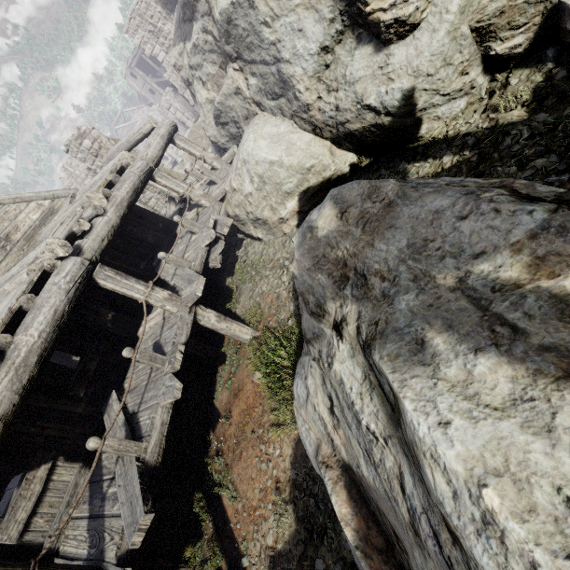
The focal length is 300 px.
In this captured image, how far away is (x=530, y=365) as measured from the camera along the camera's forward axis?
1.24 meters

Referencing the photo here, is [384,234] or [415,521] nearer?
[415,521]

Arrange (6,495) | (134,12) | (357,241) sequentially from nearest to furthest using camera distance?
1. (357,241)
2. (6,495)
3. (134,12)

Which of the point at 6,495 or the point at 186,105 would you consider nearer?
the point at 6,495

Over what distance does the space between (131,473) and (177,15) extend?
1387cm

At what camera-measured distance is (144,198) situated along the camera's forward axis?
1603 cm

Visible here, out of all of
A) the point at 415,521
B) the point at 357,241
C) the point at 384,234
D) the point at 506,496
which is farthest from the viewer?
the point at 357,241

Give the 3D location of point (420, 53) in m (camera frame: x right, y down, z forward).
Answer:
(2.28, -3.89, 5.04)

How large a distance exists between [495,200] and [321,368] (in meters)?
1.98

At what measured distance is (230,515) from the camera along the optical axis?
5947 millimetres

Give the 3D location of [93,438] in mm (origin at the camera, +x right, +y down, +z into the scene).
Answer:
(-2904, 2337, 4521)

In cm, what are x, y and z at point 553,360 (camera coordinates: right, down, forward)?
(109, 31, 121)

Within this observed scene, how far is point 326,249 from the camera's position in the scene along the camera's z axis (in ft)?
9.65

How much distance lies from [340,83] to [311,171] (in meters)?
1.86

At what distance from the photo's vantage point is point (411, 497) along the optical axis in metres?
1.66

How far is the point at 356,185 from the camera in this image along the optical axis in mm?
2898

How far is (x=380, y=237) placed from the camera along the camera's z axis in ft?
7.64

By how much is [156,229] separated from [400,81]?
333 inches

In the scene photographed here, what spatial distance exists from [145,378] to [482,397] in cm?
632

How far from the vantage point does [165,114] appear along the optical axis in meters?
40.8

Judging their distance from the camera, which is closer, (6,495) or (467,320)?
(467,320)

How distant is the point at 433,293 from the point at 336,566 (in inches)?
173

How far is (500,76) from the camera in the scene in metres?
5.29
